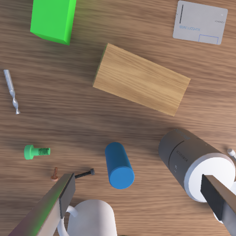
What distance separates pixel (172, 146) from the mug @ (89, 220)? -> roughly 17.8 centimetres
What's the z-distance of the bolt @ (85, 173) from the camera? -> Somewhere near 33.0 centimetres.
closer to camera: the cylinder @ (118, 166) or the mug @ (89, 220)? -> The cylinder sits closer.
Report the depth value at pixel (186, 108). -> It's about 33.1 centimetres away.
Which sits in front relative to the camera, the can @ (194, 162) or pixel (172, 146)? -> The can @ (194, 162) is closest.
In this picture, how far from the camera is the block @ (139, 80)? -> The camera is 25.0 centimetres from the block @ (139, 80).
Which is the closer of the two, pixel (138, 145) or pixel (164, 1)? -> Pixel (164, 1) is in front.
